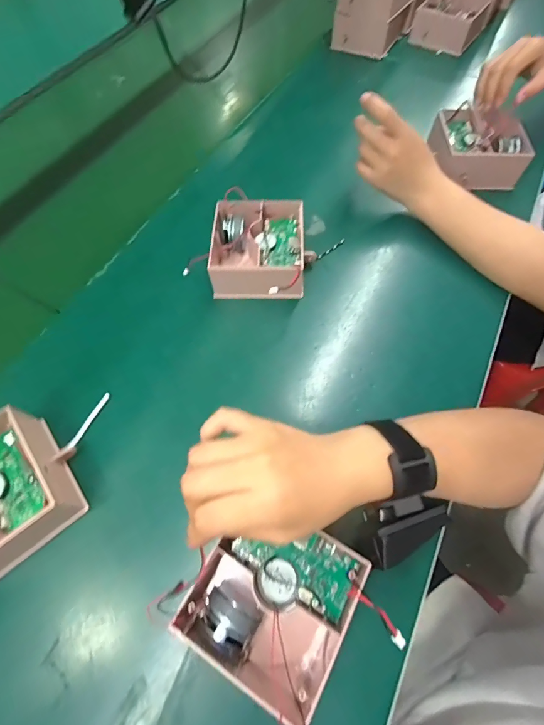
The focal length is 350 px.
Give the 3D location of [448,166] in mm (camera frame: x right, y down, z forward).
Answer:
(232, -258, 452)

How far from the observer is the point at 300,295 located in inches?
15.61

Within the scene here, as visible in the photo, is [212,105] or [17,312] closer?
[17,312]

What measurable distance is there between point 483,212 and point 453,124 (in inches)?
7.05

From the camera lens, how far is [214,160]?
622mm

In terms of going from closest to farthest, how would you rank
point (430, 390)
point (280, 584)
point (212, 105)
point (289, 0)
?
point (280, 584) → point (430, 390) → point (212, 105) → point (289, 0)

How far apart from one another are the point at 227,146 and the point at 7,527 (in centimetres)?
63.2

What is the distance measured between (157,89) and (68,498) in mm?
593

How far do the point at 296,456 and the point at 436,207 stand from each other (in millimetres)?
339

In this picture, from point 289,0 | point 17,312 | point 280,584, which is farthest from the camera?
point 289,0

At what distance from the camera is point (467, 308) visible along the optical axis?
1.251 feet

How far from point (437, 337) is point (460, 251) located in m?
0.120

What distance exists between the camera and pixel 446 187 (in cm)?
38.6

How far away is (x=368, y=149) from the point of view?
396 millimetres

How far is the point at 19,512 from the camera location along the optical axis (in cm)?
27.5

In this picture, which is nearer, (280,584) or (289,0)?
(280,584)

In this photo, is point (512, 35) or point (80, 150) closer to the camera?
point (80, 150)

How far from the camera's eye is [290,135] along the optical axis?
0.628 metres

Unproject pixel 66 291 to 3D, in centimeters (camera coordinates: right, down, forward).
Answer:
(-32.1, -11.2, 54.7)

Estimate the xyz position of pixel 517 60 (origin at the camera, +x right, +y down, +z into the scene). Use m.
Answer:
(0.295, -0.363, 0.408)

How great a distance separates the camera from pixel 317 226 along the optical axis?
1.451 feet

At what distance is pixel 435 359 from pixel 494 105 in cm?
35.8

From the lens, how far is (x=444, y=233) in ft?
1.349
